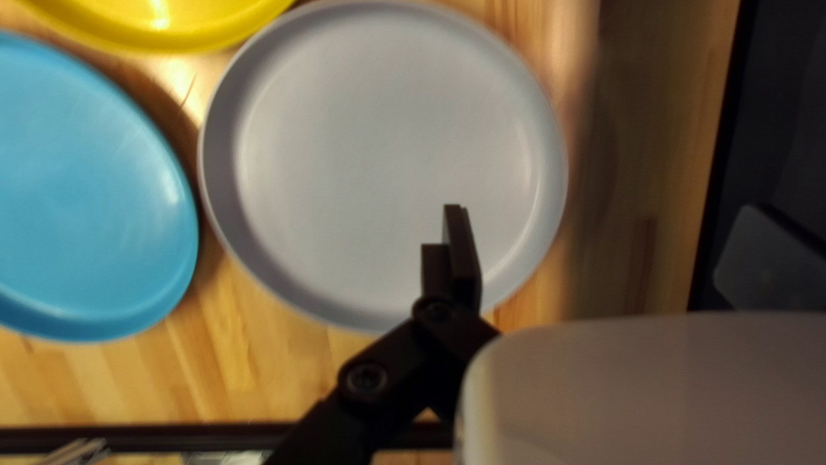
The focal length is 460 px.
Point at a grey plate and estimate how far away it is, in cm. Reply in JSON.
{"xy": [387, 154], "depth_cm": 32.4}
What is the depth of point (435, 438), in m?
0.421
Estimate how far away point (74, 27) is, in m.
0.282
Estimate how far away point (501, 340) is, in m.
0.078
